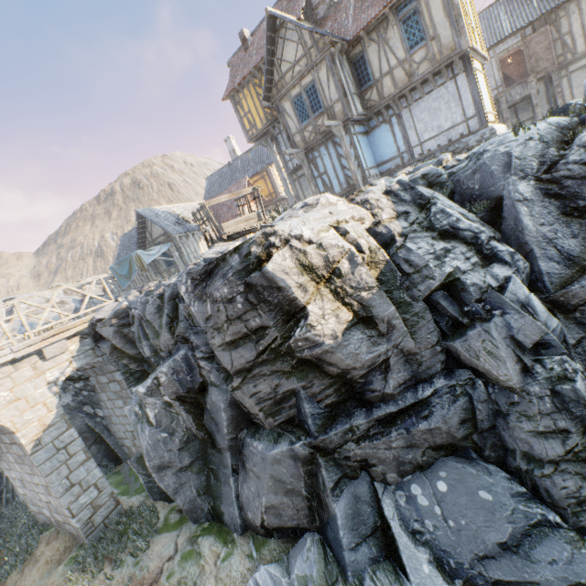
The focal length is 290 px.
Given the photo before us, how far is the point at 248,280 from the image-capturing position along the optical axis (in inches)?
243

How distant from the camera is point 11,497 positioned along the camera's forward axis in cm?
1430

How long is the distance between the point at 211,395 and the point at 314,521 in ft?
12.5

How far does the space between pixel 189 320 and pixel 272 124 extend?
1582cm

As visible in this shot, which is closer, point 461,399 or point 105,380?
point 461,399

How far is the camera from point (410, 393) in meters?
6.41

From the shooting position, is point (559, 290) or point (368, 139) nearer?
point (559, 290)

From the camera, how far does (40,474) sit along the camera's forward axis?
835cm

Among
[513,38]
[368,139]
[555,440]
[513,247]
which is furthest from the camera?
[513,38]

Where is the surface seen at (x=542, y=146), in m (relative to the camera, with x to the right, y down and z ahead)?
(6.36, -3.75, 7.47)

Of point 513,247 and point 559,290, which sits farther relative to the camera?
point 513,247

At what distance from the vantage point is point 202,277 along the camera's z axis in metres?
6.84

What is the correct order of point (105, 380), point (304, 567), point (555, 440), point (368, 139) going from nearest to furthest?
1. point (555, 440)
2. point (304, 567)
3. point (105, 380)
4. point (368, 139)

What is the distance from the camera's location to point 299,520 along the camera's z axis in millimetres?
6953

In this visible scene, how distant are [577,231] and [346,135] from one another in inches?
419

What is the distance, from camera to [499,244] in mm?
6914

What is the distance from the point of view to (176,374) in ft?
25.3

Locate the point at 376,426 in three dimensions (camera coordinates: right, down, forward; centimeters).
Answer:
(182, 289, 635)

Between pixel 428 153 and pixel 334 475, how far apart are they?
14065 millimetres

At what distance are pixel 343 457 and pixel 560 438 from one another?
13.6 feet

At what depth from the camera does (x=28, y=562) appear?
9320 mm

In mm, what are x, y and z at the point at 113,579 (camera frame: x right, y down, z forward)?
(-4537, 7252, 7426)

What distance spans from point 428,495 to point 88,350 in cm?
1067
